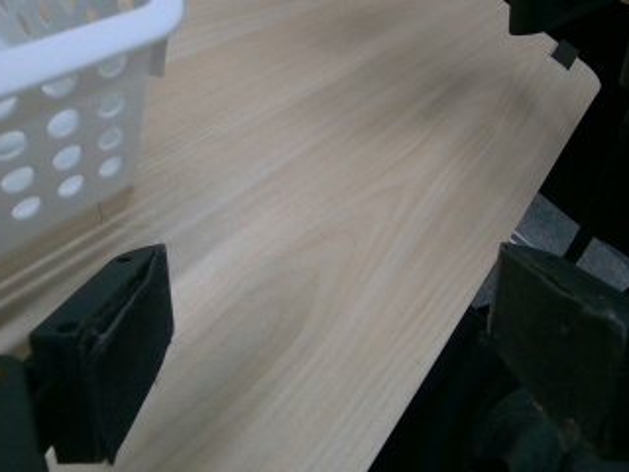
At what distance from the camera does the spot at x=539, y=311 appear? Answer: 7.8 centimetres
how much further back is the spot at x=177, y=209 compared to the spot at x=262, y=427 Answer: 3.0 centimetres
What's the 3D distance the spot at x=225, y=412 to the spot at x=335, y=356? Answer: 4.7 centimetres
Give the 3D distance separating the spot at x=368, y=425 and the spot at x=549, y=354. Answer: 9.7 centimetres
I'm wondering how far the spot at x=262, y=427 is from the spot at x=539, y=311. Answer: 10.1 centimetres
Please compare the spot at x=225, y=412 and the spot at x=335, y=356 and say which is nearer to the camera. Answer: The spot at x=225, y=412
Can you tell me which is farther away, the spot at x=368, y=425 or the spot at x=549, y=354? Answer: The spot at x=368, y=425
